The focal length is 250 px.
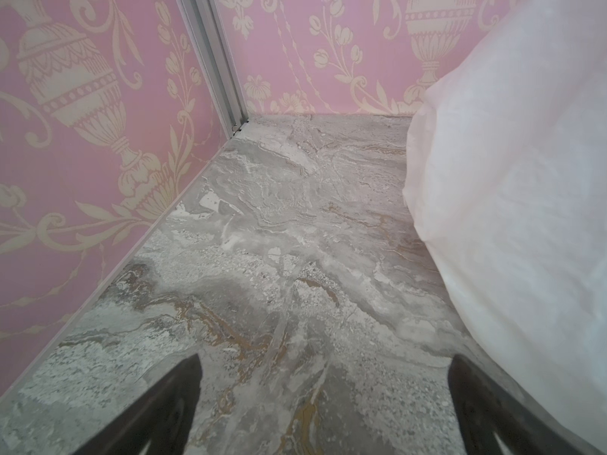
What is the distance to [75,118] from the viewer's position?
292 millimetres

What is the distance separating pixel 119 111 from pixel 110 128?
2.3 centimetres

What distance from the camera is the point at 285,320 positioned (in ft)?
0.695

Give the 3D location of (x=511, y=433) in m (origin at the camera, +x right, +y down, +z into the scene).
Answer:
(0.052, 0.048, 0.060)

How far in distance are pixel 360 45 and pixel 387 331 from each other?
1.244ft

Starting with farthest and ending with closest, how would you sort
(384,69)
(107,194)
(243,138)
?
(243,138) → (384,69) → (107,194)

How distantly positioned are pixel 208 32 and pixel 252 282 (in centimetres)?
39.5

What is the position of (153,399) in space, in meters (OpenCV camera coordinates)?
(-0.041, 0.044, 0.074)

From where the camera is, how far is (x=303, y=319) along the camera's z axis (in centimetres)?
20.9

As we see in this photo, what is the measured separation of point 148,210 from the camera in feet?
1.148

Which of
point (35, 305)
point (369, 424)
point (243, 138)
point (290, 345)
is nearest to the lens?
point (369, 424)

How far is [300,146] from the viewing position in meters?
0.397

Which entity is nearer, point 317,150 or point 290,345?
point 290,345

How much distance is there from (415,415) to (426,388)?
0.016m

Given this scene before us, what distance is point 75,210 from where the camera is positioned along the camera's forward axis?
0.298 m

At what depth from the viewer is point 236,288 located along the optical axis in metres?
0.244

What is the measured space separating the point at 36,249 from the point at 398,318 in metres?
0.344

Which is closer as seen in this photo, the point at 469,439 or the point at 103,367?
the point at 469,439

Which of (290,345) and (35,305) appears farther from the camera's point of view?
(35,305)

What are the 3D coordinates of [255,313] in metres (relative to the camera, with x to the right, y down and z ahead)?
(-0.039, 0.067, 0.221)

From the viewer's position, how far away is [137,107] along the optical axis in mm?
346

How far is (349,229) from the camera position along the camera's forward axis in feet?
0.860

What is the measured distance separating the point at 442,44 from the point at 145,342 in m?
0.474
